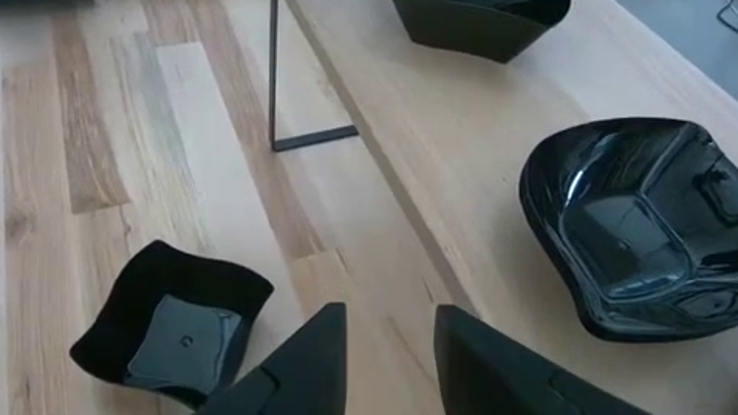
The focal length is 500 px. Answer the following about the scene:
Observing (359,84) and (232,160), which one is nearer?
(359,84)

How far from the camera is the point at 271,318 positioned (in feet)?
1.039

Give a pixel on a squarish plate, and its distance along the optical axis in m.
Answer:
(174, 327), 0.302 m

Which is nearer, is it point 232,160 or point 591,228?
point 591,228

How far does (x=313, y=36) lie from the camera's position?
0.868 ft

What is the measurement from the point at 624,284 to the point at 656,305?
0.011 meters

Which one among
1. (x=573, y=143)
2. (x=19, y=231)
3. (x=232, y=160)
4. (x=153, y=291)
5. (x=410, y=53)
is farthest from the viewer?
(x=232, y=160)

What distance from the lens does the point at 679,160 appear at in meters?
0.195

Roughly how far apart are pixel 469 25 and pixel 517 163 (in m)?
0.075

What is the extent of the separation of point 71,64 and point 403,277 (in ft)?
1.166

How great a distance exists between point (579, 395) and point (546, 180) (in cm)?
12.3

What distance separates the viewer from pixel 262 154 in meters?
0.405

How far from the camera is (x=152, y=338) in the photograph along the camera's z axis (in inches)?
11.60

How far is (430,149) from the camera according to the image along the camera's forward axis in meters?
0.220

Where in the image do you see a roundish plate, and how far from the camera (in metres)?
(652,228), 0.181 metres

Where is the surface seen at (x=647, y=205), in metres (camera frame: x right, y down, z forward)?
(0.100, -0.001, 0.188)

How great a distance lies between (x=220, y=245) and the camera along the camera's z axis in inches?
13.62

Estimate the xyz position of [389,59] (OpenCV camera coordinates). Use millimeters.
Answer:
(9, -73, 256)

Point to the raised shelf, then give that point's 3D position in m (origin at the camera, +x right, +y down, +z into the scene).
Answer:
[468,129], at (0.044, -0.035, 0.231)

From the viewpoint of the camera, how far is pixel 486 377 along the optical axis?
0.076 metres
